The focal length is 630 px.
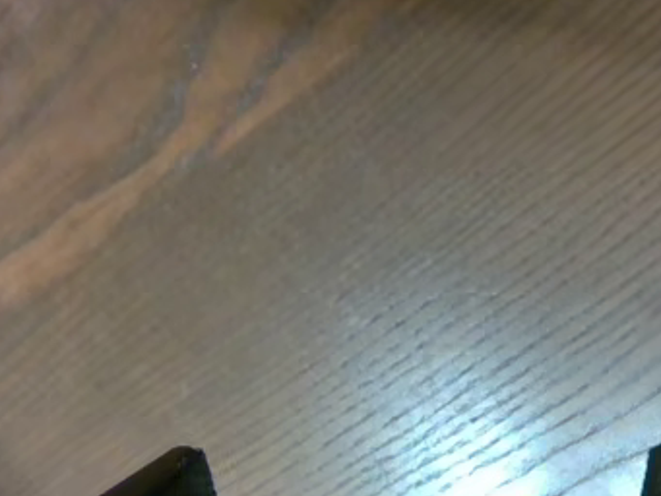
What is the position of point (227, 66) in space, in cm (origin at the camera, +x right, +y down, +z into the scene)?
(-3.2, -5.8, 20.8)

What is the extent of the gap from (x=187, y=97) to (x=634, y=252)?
15.2 centimetres

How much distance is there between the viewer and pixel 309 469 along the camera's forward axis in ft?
0.76

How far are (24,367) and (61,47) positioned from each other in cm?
11.8

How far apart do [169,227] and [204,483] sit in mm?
139

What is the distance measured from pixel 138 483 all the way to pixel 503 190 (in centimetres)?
14.5

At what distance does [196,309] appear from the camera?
0.23m

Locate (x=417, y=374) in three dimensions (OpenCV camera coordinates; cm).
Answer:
(3.0, 4.4, 21.4)

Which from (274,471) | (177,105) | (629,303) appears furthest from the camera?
(274,471)

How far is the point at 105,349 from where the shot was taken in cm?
24.1

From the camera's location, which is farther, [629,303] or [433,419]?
[433,419]

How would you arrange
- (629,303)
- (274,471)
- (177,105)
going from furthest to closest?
(274,471), (177,105), (629,303)

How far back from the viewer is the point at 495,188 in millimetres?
195

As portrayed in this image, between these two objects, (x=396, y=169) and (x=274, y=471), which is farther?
(x=274, y=471)

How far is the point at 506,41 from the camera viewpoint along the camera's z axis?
0.18m

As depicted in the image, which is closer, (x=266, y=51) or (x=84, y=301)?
(x=266, y=51)

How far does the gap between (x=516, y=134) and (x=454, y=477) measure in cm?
12.1

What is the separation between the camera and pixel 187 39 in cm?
21.0

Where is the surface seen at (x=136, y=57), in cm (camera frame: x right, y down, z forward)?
(-6.1, -6.2, 21.5)

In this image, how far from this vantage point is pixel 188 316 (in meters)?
0.23

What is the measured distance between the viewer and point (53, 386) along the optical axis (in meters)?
0.25

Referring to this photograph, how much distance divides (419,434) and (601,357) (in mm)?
69

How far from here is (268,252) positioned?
21.8 cm
